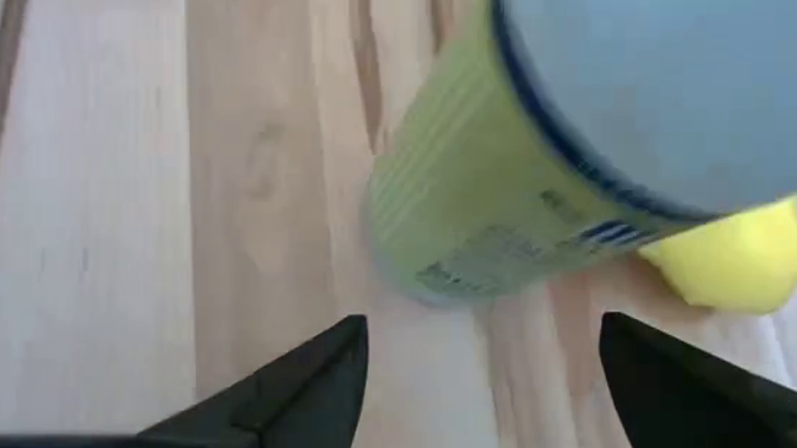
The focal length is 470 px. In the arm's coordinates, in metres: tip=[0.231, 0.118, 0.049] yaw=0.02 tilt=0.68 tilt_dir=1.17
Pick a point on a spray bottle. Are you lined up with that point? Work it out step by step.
Spray bottle: at (567, 154)
Spot straight below the gripper: (421, 348)
Gap right in the image ~ -0.004 m
Gap up in the image ~ 0.025 m
Image right, in the arm's axes = (cos(yaw), sin(yaw)) = (cos(0.02), sin(0.02)) = (1.000, 0.020)
Image up, in the arm's axes = (-sin(yaw), cos(yaw)) = (-0.020, 1.000)
Move = gap right * image right + gap up * image up = -0.004 * (1.000, 0.020) + 0.025 * (-0.020, 1.000) = (-0.005, 0.025) m
New position = tip + move = (0.231, 0.118) + (-0.005, 0.025) = (0.226, 0.143) m
Length of the move = sqrt((-0.005)**2 + 0.025**2) = 0.025 m
Lined up (within 0.02 m)? 0.025 >= 0.02, so no
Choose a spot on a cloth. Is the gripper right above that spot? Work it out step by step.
Cloth: at (733, 257)
Spot straight below the gripper: (421, 348)
Gap right in the image ~ 0.124 m
Gap up in the image ~ 0.037 m
Image right, in the arm's axes = (cos(yaw), sin(yaw)) = (cos(0.02), sin(0.02)) = (1.000, 0.020)
Image up, in the arm's axes = (-sin(yaw), cos(yaw)) = (-0.020, 1.000)
Move = gap right * image right + gap up * image up = 0.124 * (1.000, 0.020) + 0.037 * (-0.020, 1.000) = (0.123, 0.039) m
New position = tip + move = (0.231, 0.118) + (0.123, 0.039) = (0.354, 0.157) m
Length of the move = sqrt(0.123**2 + 0.039**2) = 0.129 m
Lined up (within 0.02 m)? 0.129 >= 0.02, so no
